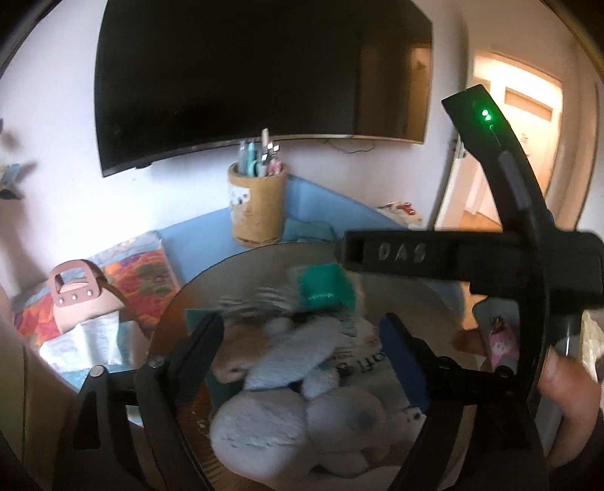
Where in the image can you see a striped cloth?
(264, 298)

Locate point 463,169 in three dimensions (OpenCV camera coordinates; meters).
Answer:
(1.181, -0.595, 1.279)

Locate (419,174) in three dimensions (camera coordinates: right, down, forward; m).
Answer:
(0.641, -0.417, 1.072)

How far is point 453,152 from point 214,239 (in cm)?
160.7

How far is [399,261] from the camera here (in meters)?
0.10

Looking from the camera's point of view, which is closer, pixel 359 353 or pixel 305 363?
pixel 305 363

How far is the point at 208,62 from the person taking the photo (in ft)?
0.73

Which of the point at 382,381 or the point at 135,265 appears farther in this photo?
the point at 135,265

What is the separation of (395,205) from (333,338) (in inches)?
39.71

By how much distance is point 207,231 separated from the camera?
41.4cm

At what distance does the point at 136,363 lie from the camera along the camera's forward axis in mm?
140

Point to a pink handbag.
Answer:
[79, 298]

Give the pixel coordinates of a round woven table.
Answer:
[170, 325]

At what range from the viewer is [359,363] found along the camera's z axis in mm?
158

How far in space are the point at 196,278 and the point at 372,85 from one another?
558 mm

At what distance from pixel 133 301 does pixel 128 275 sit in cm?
6.1

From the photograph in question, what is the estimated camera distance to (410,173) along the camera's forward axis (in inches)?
39.52

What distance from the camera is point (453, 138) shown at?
117.6 centimetres

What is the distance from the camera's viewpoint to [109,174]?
0.22 m

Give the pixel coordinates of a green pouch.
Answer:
(325, 291)

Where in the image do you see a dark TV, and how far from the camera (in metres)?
(245,76), 0.271 metres

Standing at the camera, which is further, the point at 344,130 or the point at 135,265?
the point at 344,130
